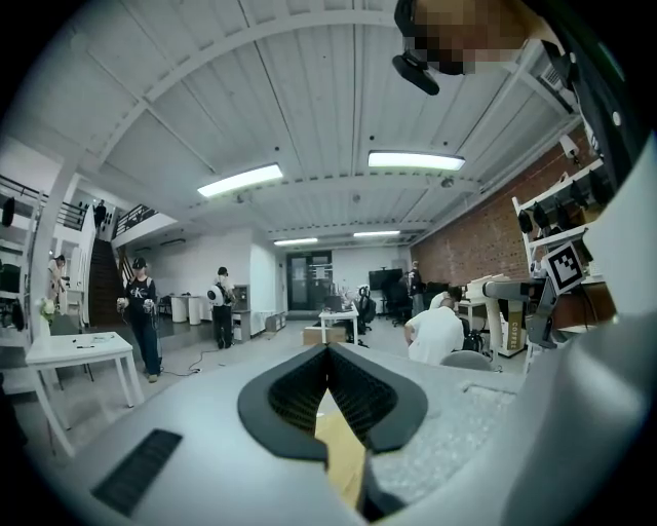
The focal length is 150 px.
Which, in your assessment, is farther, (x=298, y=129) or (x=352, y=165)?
(x=352, y=165)

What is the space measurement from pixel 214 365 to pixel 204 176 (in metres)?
2.977

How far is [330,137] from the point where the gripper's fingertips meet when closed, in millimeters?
2132

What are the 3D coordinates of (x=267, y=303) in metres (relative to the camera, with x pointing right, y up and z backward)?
(-1.723, -1.108, -4.211)

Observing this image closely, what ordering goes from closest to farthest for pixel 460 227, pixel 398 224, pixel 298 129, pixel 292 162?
1. pixel 298 129
2. pixel 292 162
3. pixel 460 227
4. pixel 398 224

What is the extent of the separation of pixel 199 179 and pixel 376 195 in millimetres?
3171

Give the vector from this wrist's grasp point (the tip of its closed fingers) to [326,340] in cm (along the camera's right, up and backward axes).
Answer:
(-2.1, -118.3, -227.8)

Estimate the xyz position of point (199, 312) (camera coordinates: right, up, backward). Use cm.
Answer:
(-338.9, -127.2, -333.6)

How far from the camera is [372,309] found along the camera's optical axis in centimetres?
270.0

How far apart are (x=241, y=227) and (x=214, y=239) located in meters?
0.908

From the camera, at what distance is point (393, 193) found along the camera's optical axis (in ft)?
9.159

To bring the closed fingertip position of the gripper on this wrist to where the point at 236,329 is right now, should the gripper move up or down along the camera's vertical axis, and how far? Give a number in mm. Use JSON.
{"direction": "down", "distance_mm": 1370}

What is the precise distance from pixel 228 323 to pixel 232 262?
1.534 meters

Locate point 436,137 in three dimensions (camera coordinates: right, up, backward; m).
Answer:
(1.376, 1.615, -1.387)

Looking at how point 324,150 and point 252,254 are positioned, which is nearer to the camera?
point 324,150

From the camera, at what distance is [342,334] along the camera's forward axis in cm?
236.4

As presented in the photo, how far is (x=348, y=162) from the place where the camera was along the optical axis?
1.988 meters

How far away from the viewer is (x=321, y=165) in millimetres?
2034

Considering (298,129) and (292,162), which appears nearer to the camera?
(298,129)

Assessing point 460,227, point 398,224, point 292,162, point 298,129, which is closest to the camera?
point 298,129

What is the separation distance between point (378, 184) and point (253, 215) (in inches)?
108.00

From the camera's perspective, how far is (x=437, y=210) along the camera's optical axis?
11.029 ft

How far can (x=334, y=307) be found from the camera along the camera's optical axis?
2586 mm

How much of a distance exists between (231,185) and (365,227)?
137.58 inches

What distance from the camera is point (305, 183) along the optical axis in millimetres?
2367

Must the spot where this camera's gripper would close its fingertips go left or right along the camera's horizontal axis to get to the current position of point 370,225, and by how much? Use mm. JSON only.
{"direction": "right", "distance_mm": 1198}

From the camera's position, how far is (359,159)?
6.317 feet
